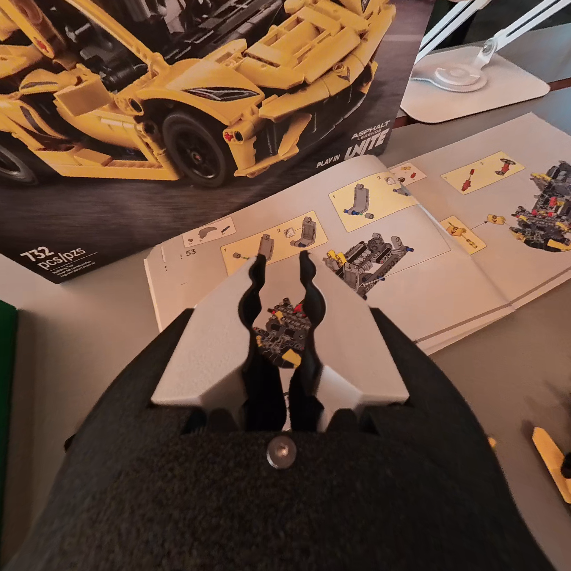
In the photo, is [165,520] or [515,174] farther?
[515,174]

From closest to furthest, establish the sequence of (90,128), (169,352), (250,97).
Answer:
1. (169,352)
2. (90,128)
3. (250,97)

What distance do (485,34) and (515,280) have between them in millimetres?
2697

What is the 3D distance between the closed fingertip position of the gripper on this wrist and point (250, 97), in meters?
0.130

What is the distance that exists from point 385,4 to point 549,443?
12.63 inches

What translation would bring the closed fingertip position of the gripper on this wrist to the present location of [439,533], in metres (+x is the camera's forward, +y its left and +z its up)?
(-0.113, -0.026, -0.056)

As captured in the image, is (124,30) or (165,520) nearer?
(165,520)

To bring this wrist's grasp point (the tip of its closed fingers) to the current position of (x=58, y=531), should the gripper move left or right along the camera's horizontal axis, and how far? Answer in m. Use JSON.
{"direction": "left", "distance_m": 0.040}

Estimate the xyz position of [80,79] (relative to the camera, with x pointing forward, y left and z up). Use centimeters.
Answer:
(13.1, 11.2, 11.3)

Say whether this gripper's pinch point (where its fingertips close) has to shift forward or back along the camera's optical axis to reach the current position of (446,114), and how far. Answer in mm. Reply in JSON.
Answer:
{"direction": "forward", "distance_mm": 174}

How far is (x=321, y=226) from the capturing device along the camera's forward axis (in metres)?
0.235

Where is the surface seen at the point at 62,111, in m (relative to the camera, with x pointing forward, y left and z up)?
(0.138, 0.128, 0.100)

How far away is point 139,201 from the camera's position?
0.199 metres

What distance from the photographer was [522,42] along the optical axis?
16.57 inches

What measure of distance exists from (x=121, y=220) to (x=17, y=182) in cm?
6.1

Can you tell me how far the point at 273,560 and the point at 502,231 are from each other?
1.009 feet

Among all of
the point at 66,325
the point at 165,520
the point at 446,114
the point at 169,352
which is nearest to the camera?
the point at 165,520

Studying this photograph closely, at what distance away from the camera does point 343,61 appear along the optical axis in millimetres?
189

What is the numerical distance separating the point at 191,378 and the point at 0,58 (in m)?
0.180

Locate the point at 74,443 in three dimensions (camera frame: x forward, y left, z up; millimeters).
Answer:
(58, 51, -38)

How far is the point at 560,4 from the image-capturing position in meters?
0.292

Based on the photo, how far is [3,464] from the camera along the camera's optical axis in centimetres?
16.3

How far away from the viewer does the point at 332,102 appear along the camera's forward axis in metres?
0.212

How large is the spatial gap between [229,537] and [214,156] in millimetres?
224

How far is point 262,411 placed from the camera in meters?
0.173

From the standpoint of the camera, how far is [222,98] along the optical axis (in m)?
0.170

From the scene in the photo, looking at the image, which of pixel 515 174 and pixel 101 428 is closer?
pixel 101 428
